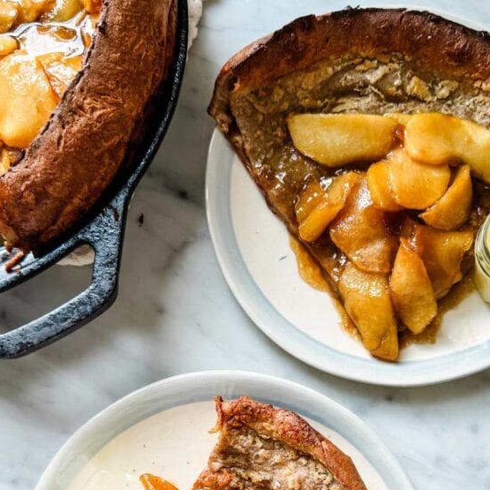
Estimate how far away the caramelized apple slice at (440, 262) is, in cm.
53.0
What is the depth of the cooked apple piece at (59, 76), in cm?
49.7
